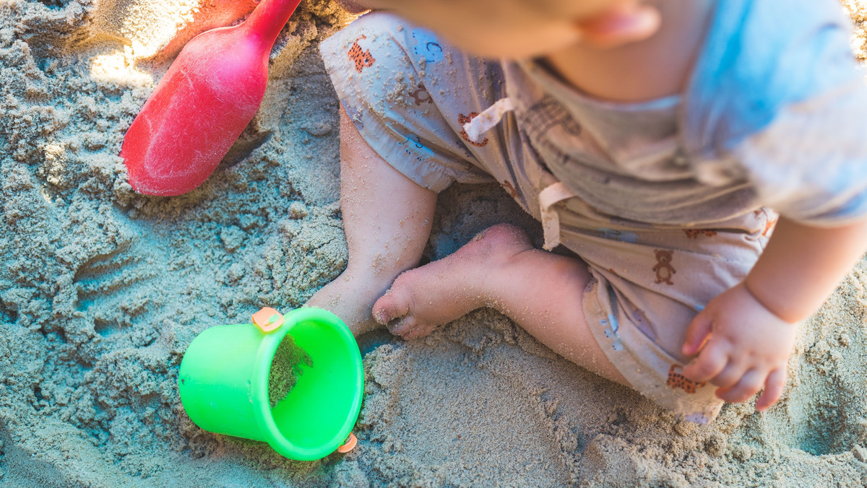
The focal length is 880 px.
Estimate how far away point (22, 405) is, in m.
0.688
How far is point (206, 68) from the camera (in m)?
0.756
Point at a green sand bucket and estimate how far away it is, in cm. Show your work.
Pixel: (247, 372)
Edges: (179, 374), (361, 391)
Size in the image = √((361 − 179)² + (391 − 374)²) = 183 px
Actual size ≈ 14.0 cm
Distance from the camera = focal length × actual size / size in the image = 880 × 14.0 / 183 = 67.3 cm
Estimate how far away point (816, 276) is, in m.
0.579
